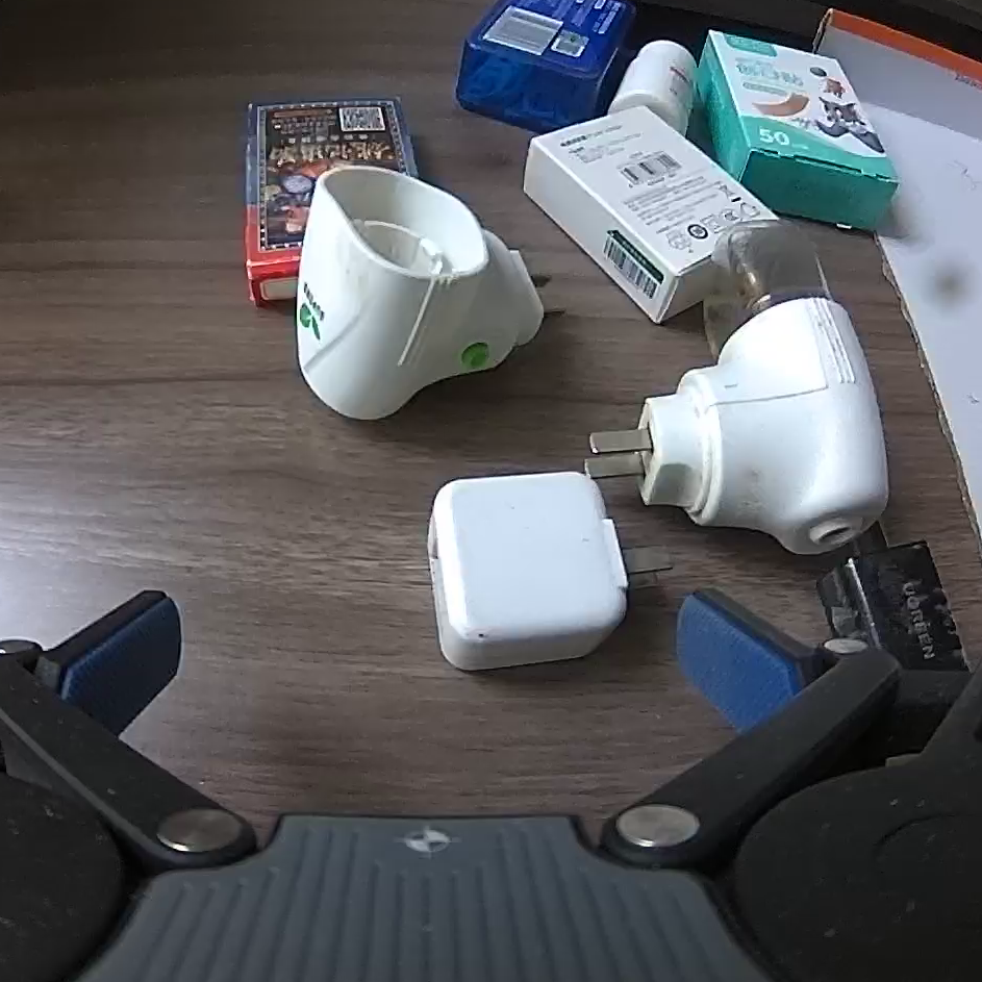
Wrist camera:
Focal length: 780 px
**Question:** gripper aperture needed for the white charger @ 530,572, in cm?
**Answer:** Around 4.4 centimeters, I'd say.

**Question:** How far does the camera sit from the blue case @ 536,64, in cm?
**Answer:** Roughly 28.1 centimeters.

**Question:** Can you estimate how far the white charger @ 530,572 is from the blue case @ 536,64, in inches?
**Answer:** About 8.1 inches apart.

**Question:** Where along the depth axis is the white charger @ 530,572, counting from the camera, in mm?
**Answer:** Around 170 millimeters.

